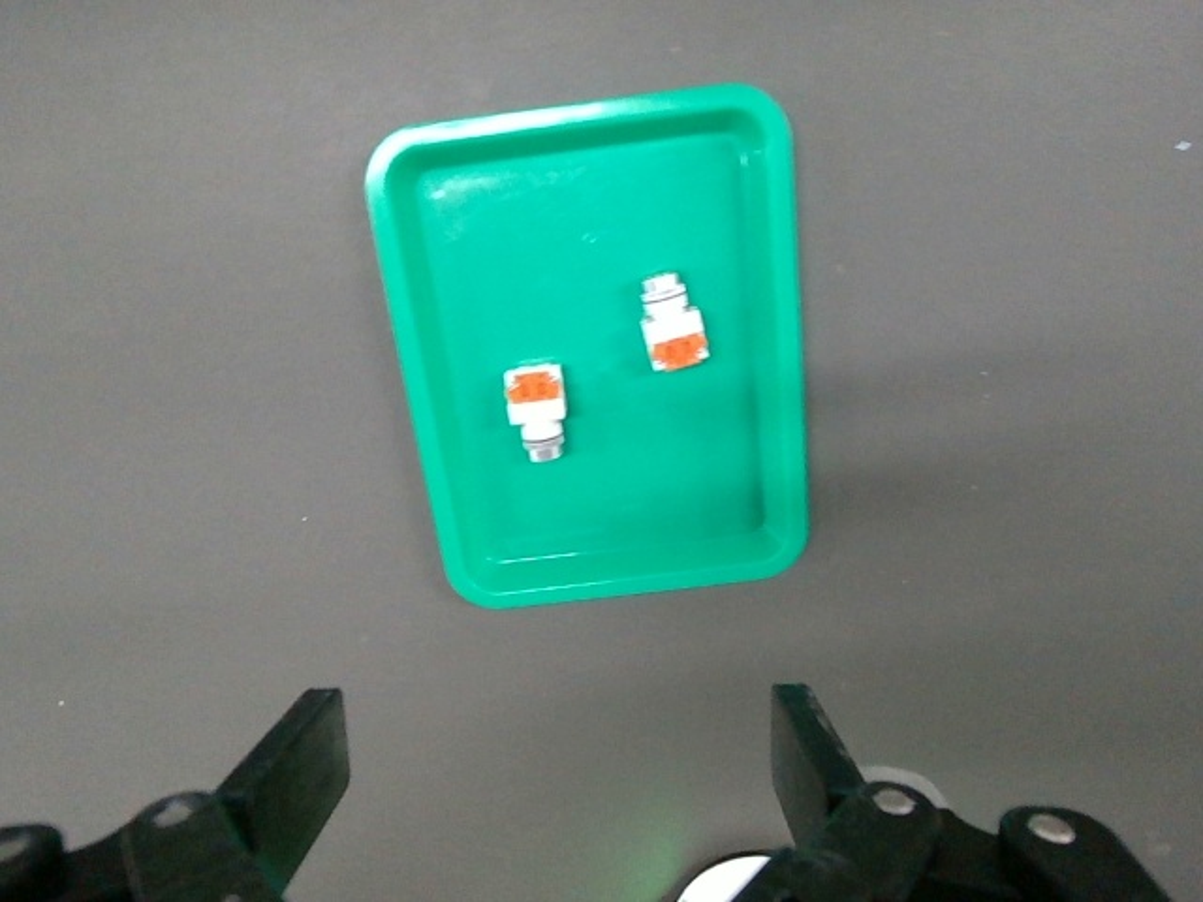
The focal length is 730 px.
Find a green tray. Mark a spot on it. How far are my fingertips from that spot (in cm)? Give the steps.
Where the fingertips would meet: pixel (561, 734), depth ≈ 16.4 cm
Green tray: pixel (523, 224), depth ≈ 48.3 cm
Forward = object depth − fingertip depth = 48.3 − 16.4 = 31.9 cm
Right of the fingertips ≈ -4.5 cm
Down from the fingertips ≈ -21.8 cm
Distance = √(forward² + right² + down²) = √(31.9² + (-4.5)² + (-21.8)²) = 38.9 cm
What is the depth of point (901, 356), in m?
0.512
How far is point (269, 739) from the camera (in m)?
0.127
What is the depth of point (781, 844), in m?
0.645
